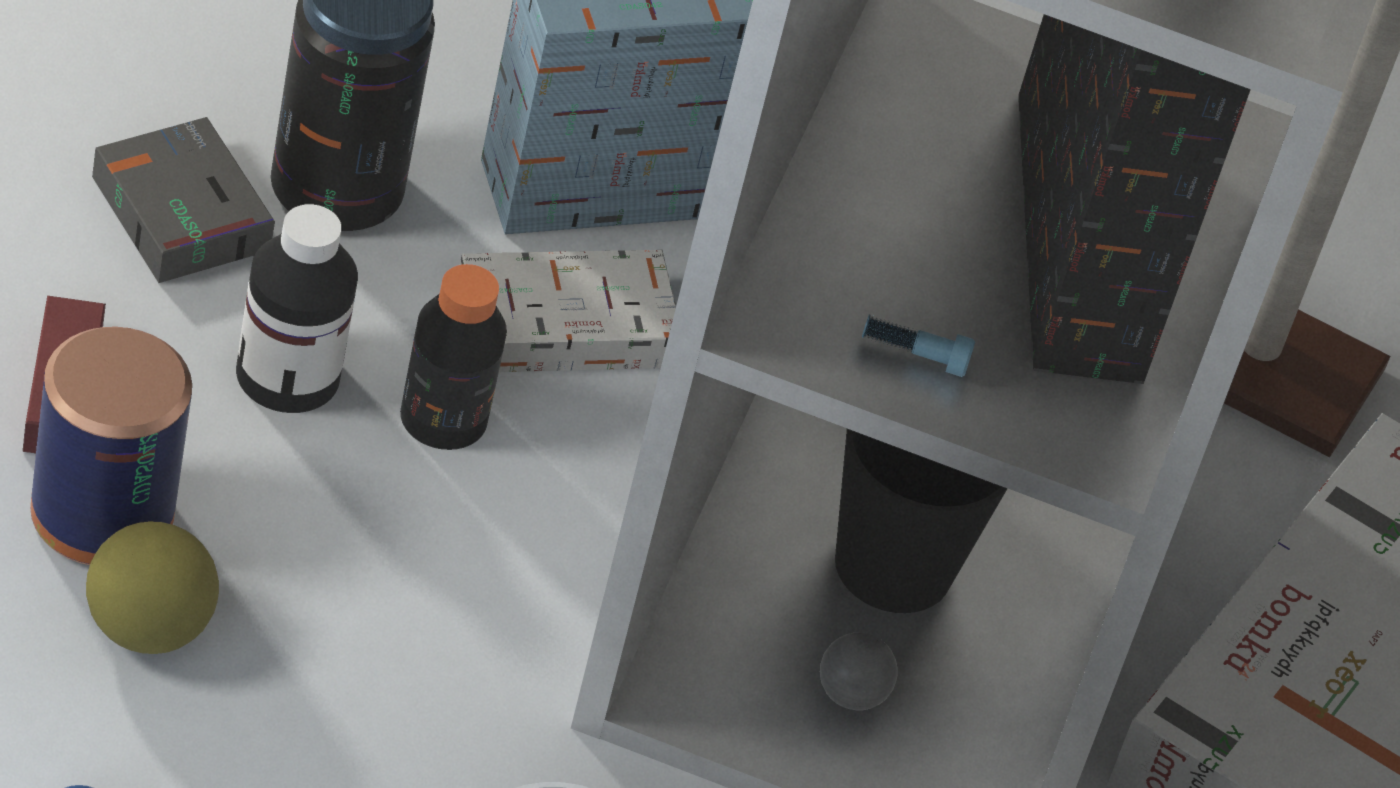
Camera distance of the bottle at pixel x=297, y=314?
2.51 metres

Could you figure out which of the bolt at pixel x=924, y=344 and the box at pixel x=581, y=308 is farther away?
the box

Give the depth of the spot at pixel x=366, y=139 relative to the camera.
2.60 metres

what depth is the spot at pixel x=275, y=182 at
2.65 metres

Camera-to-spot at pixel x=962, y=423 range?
2.23 metres

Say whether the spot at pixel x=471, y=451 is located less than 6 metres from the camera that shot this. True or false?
true

